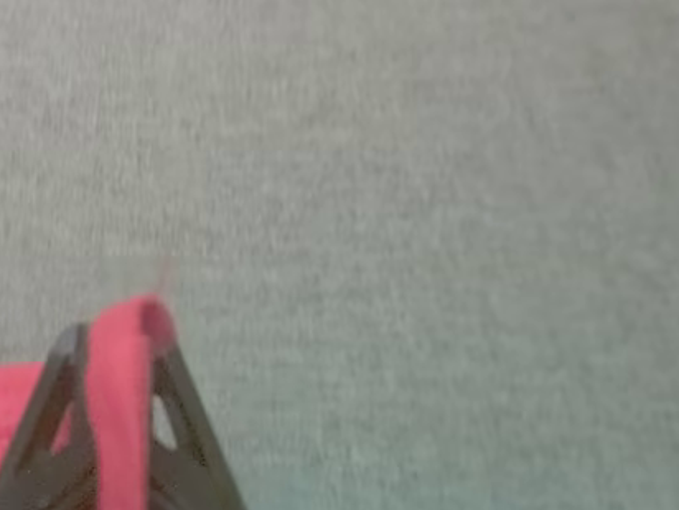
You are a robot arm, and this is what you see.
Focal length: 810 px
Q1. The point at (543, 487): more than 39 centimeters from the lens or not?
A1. no

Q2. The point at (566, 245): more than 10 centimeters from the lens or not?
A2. yes

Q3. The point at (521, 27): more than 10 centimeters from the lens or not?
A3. yes

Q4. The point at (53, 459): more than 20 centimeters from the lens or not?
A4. no

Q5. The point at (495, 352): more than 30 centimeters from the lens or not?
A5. no

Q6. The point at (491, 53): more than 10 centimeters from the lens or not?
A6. yes

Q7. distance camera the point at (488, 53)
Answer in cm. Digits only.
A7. 23.2

